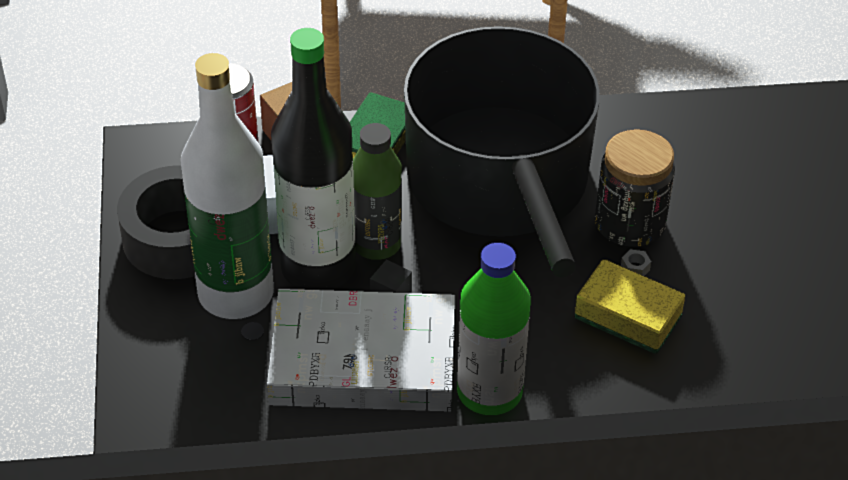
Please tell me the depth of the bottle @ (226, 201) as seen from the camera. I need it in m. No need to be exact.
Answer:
1.6 m
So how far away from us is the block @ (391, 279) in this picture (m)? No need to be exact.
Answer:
1.7 m
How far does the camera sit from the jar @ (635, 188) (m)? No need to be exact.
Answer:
1.7 m
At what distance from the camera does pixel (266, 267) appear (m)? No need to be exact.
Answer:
1.7 m
